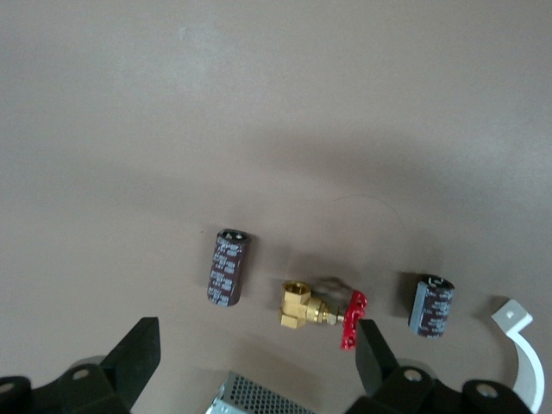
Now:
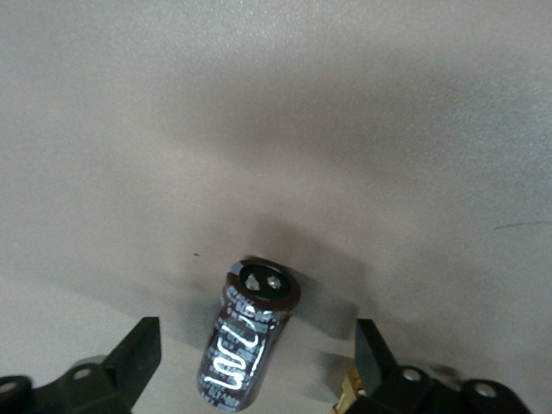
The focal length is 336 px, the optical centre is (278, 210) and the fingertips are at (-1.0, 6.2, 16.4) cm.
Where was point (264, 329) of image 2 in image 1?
[235, 253]
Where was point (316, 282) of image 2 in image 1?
[260, 237]
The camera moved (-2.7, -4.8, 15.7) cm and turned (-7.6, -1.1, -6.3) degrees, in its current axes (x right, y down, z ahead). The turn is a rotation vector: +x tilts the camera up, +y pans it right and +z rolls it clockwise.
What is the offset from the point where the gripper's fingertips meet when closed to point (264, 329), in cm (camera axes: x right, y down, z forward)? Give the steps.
In image 1: (235, 253)
Lens distortion: small
Corrected for the turn = (235, 253) rotated by (7.6, 1.1, 6.3) degrees = (240, 204)
Parallax in y = 204 − 329 = -125 px
Pixels from centre = 204 − 210 = -6 px
Depth = (focal length × move down − pixels from centre × move ahead) ÷ parallax = (336 × (-4.8) − (-6) × 15.7) ÷ (-125) = (-1612.8 − (-94.2)) ÷ (-125) = -1518.6 ÷ (-125) = 12.1 cm
Right of the camera = (x − centre x) × depth ÷ focal length = (264 − 278) × 12.1 ÷ 336 = -0.5 cm
Down from the camera = (y − centre y) × depth ÷ focal length = (329 − 210) × 12.1 ÷ 336 = 4.3 cm
Offset = (right, down, depth) − fingertips = (-0.5, 4.3, 12.1) − (-1.0, 6.2, 16.4) = (0.5, -1.9, -4.3) cm
Between the fingers? no
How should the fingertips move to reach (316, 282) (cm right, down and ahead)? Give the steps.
In image 1: (260, 237)
Lens distortion: small
Corrected for the turn = (260, 237) rotated by (7.6, 1.1, 6.3) degrees = (266, 191)
Parallax in y = 191 − 282 = -91 px
Pixels from centre = 191 − 210 = -19 px
Depth = (focal length × move down − pixels from centre × move ahead) ÷ parallax = (336 × (-4.8) − (-19) × 15.7) ÷ (-91) = (-1612.8 − (-298.3)) ÷ (-91) = -1314.5 ÷ (-91) = 14.4 cm
Right of the camera = (x − centre x) × depth ÷ focal length = (316 − 278) × 14.4 ÷ 336 = 1.6 cm
Down from the camera = (y − centre y) × depth ÷ focal length = (282 − 210) × 14.4 ÷ 336 = 3.1 cm
Offset = (right, down, depth) − fingertips = (1.6, 3.1, 14.4) − (-1.0, 6.2, 16.4) = (2.6, -3.1, -2.0) cm
Between the fingers? no
